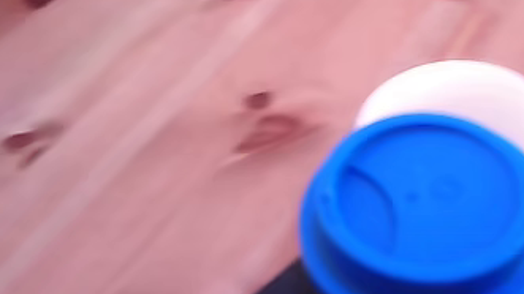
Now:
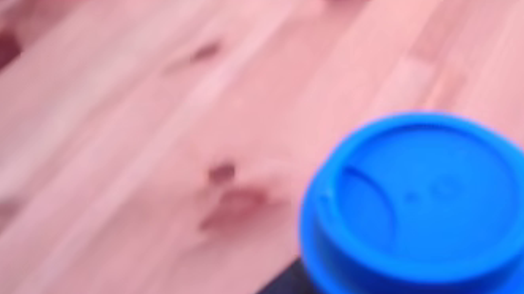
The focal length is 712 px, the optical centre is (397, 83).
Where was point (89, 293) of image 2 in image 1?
[133, 206]
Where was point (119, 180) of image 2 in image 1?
[160, 106]
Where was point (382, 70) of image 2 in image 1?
[414, 8]
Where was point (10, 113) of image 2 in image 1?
[55, 43]
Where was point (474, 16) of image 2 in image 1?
out of view
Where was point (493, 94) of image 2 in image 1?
out of view
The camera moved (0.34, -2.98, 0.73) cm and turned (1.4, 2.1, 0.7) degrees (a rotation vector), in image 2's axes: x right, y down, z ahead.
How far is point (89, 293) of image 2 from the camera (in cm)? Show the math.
In image 1: (133, 206)
Lens distortion: small
Corrected for the turn = (133, 206) rotated by (-1.4, -2.1, -0.7) degrees = (103, 229)
Parallax in y = 229 − 293 = -64 px
Pixels from centre = 229 − 83 = 146 px
Depth = (focal length × move down − pixels from centre × move ahead) ÷ parallax = (712 × (-2.98) − 146 × 0.73) ÷ (-64) = (-2121.76 − 106.58) ÷ (-64) = -2228.34 ÷ (-64) = 34.8 cm
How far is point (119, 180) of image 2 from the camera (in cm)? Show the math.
In image 1: (160, 106)
Lens distortion: small
Corrected for the turn = (160, 106) rotated by (-1.4, -2.1, -0.7) degrees = (131, 127)
Parallax in y = 127 − 180 = -53 px
Pixels from centre = 127 − 83 = 44 px
Depth = (focal length × move down − pixels from centre × move ahead) ÷ parallax = (712 × (-2.98) − 44 × 0.73) ÷ (-53) = (-2121.76 − 32.12) ÷ (-53) = -2153.88 ÷ (-53) = 40.6 cm
